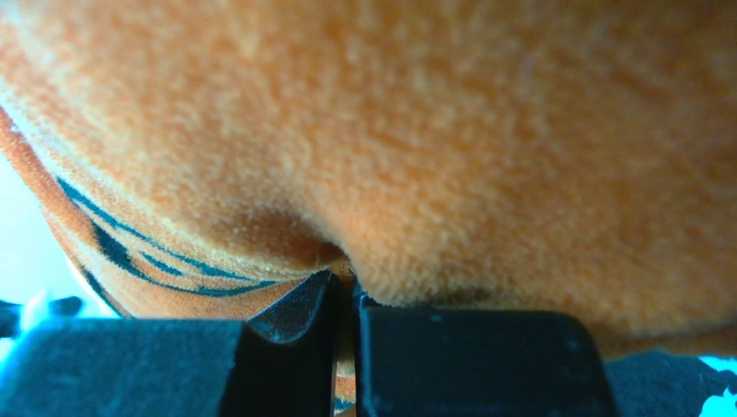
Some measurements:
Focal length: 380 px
Q: From where this photo was taken, how far away is the spot at (104, 55)?
(a) 2.4 centimeters (b) 1.4 centimeters (c) 6.5 centimeters (d) 3.9 centimeters
A: (c) 6.5 centimeters
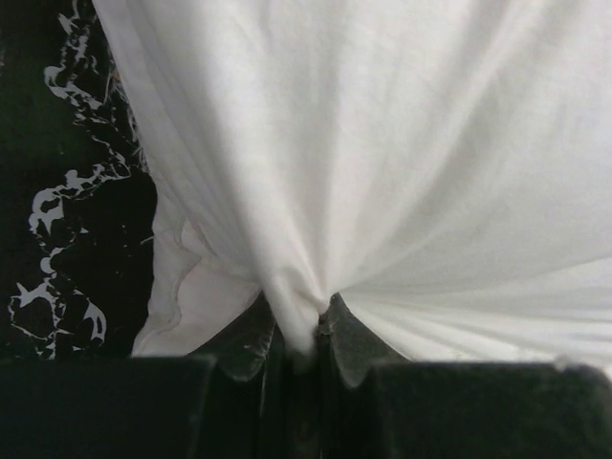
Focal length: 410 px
Q: From where this photo was taken, how far away is the spot at (45, 229)?
(a) 110.9 centimeters (b) 23.9 centimeters (c) 51.4 centimeters (d) 11.1 centimeters
A: (b) 23.9 centimeters
